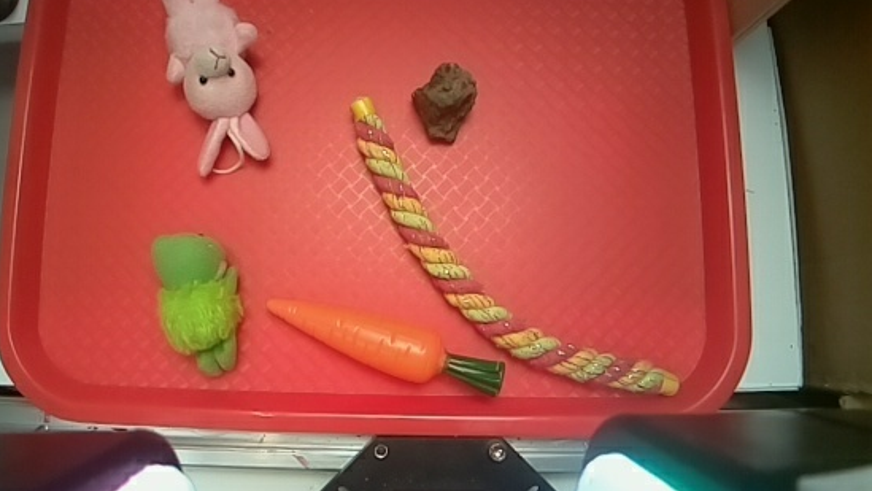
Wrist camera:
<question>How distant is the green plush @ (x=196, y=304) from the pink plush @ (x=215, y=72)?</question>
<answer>128mm</answer>
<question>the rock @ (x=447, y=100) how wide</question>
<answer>32mm</answer>
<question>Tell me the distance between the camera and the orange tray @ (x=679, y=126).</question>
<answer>301mm</answer>
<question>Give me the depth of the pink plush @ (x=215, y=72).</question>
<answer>286mm</answer>
